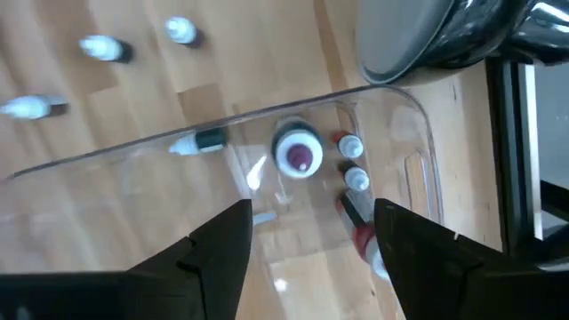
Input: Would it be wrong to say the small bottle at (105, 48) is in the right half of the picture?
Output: yes
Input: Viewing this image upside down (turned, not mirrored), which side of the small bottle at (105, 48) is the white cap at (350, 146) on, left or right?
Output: left
